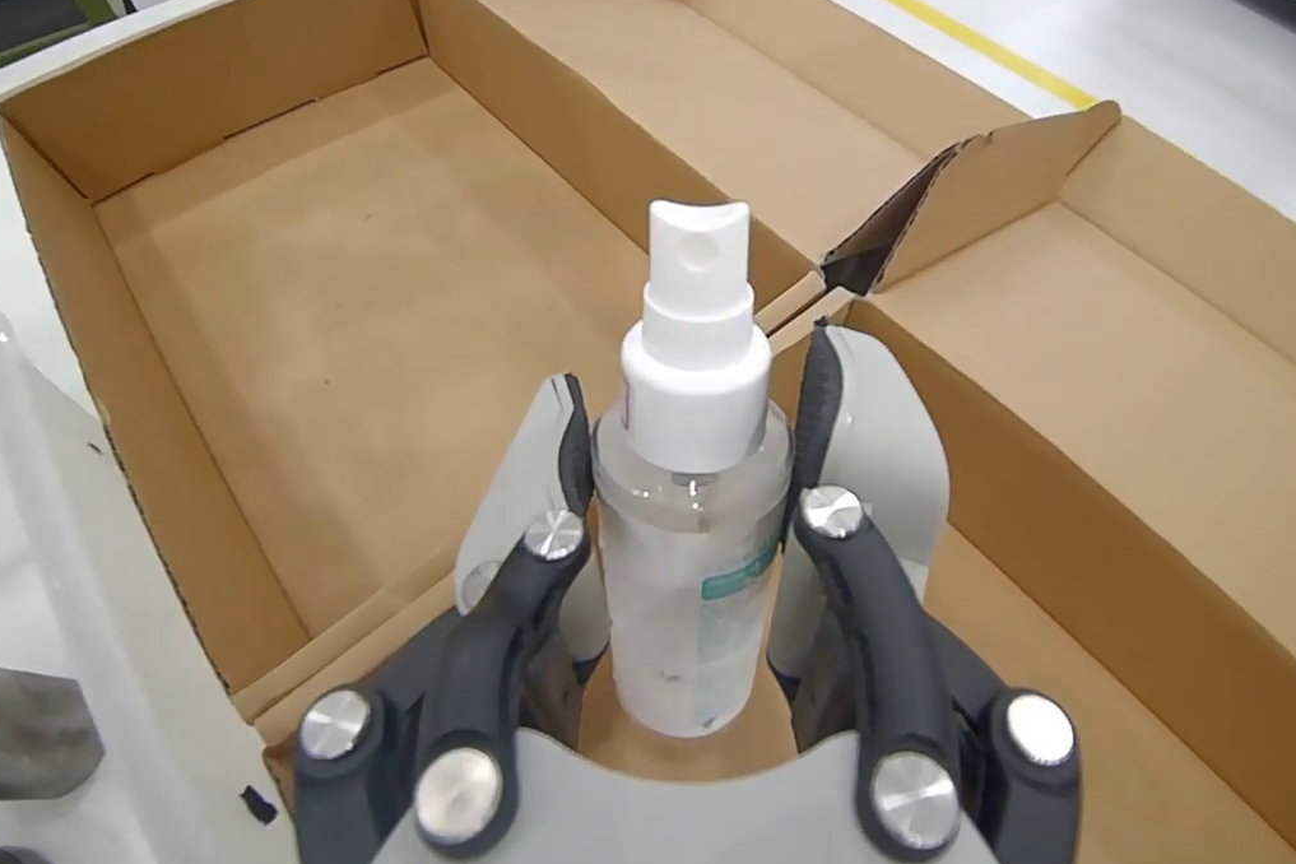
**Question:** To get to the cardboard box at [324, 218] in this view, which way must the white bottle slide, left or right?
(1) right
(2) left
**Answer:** 2

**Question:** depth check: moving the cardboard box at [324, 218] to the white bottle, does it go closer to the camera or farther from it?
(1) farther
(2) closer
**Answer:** 2

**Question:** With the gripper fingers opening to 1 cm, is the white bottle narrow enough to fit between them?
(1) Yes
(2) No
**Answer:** 2

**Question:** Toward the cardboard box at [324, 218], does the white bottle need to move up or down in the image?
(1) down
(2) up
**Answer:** 2

